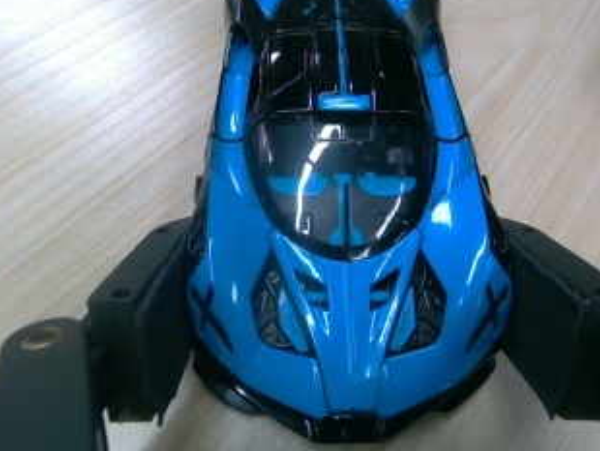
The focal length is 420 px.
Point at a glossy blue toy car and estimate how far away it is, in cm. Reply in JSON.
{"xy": [349, 268], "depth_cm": 7.8}
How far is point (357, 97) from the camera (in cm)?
8.5
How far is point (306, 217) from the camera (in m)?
0.082
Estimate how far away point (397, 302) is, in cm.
7.6
